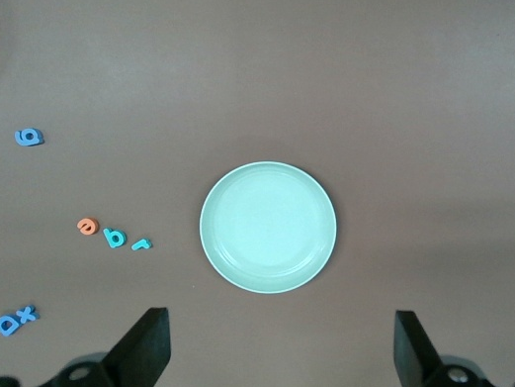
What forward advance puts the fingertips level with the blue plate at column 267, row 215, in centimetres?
About 40.6 centimetres
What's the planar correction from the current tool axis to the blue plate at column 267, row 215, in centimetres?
5.0 centimetres left / 4.0 centimetres down
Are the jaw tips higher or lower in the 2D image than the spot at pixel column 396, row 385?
Higher
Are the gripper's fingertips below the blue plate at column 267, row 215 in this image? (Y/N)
Y
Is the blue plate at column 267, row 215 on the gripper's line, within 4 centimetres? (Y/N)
N
